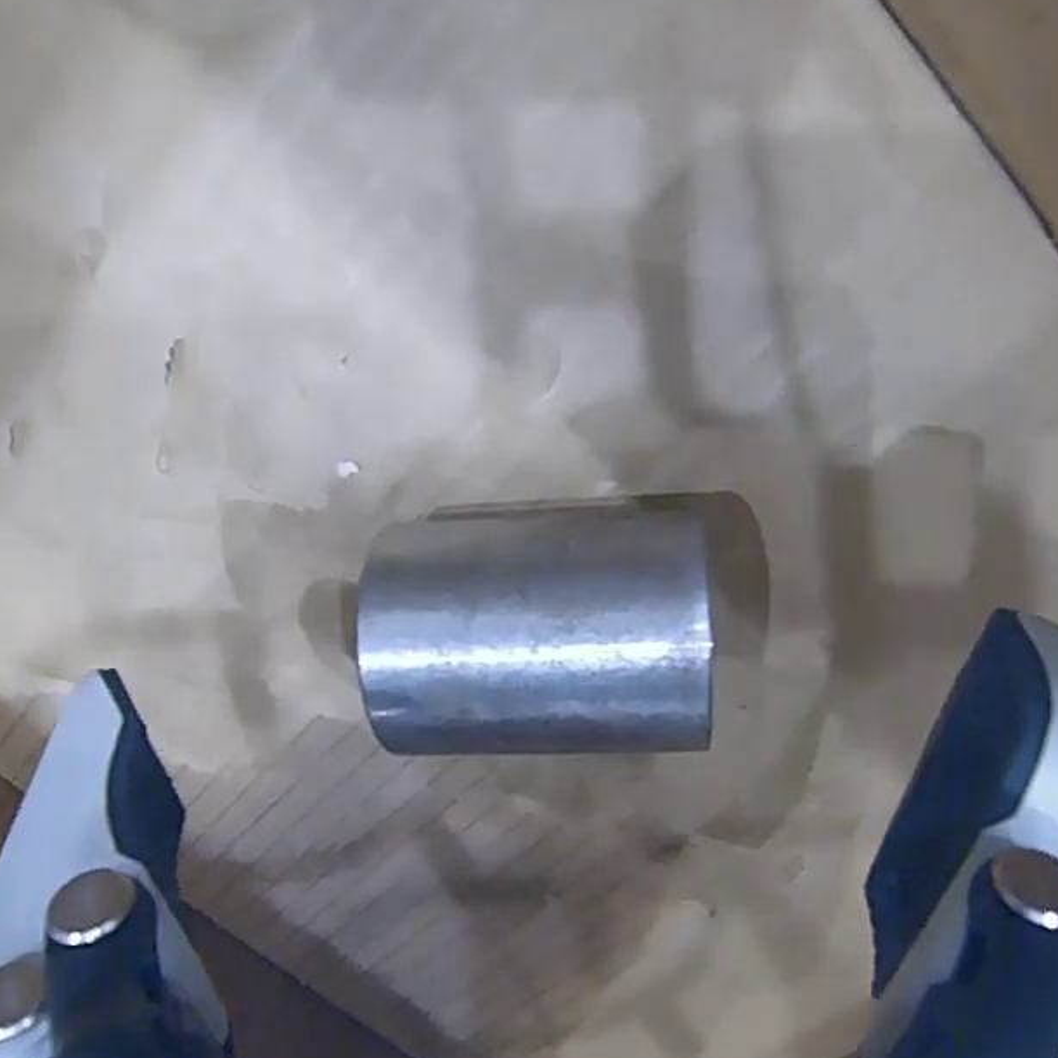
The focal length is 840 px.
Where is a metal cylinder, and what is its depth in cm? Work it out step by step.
Pixel: (539, 648)
Endpoints: (355, 633), (712, 626)
Span in pixels = √((712 - 355)² + (633 - 626)²) = 357 px
Actual span ≈ 5.4 cm
Distance = focal length · actual span / span in pixels = 840 · 5.4 / 357 = 12.7 cm
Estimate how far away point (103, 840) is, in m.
0.086
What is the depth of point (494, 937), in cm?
19.4
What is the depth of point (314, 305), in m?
0.136
